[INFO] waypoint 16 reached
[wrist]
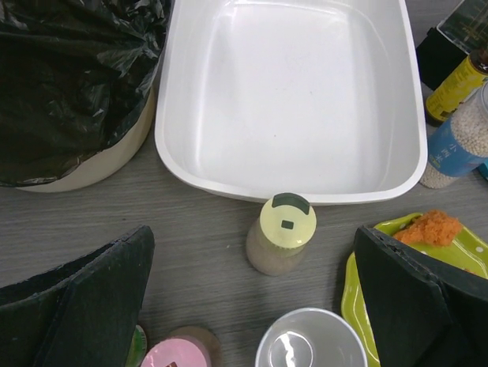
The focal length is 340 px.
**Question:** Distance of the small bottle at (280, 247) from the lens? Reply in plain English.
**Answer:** The small bottle at (280, 247) has a depth from the camera of 27.0cm.

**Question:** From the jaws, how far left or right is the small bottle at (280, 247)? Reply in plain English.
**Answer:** Centering the tool tip on the small bottle at (280, 247) calls for a sideways translation of 1.6cm to the right.

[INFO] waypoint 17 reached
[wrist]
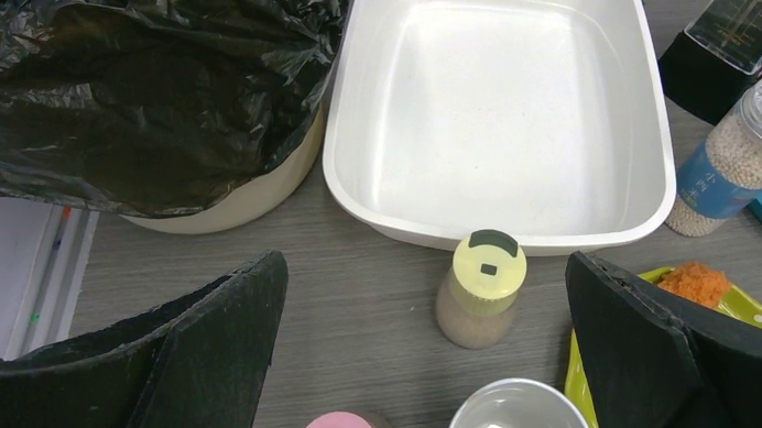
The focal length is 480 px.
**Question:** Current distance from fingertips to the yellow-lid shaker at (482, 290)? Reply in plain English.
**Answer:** Straight-line range from the fingertips to the yellow-lid shaker at (482, 290): 14.6cm.

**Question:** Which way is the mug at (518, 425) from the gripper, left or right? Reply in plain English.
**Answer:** To bring the tool in line with the mug at (518, 425), nudge it right.

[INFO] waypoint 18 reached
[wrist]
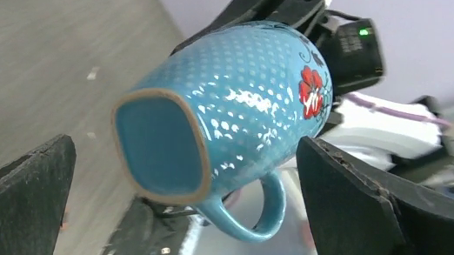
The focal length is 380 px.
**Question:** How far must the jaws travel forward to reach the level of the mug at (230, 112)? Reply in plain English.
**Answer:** The fingertips would draw even with the mug at (230, 112) after a forward move of 0.7cm.

